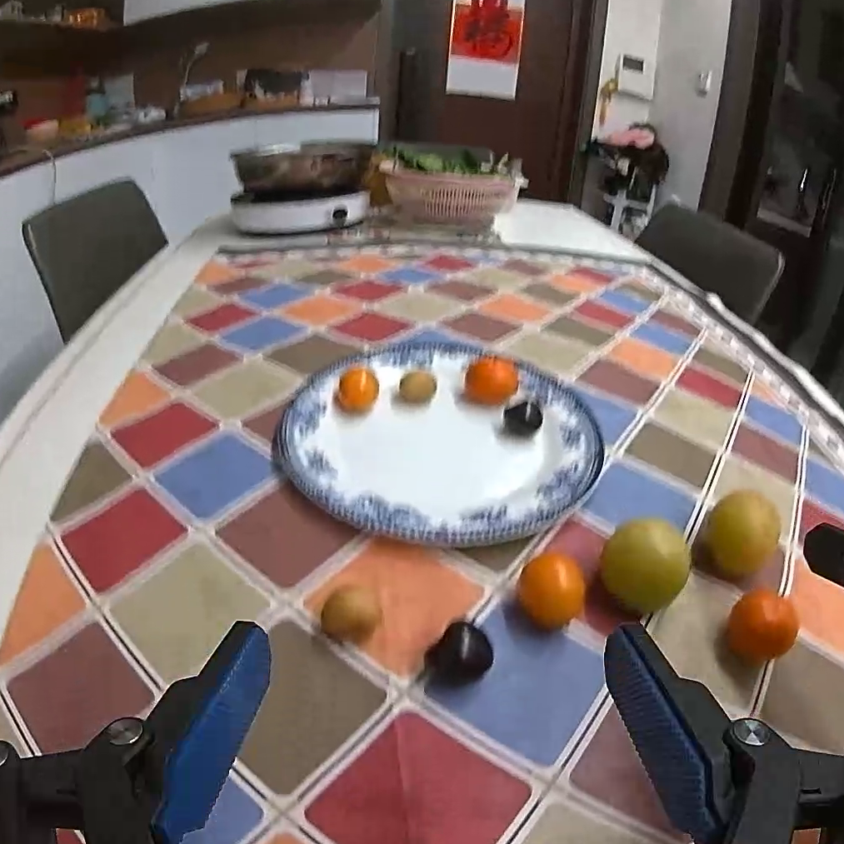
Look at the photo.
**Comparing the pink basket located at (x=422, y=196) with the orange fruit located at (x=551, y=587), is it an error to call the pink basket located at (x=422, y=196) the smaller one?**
Yes

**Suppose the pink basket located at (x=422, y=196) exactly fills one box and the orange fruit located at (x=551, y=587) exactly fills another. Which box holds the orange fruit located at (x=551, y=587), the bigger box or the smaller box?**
The smaller box

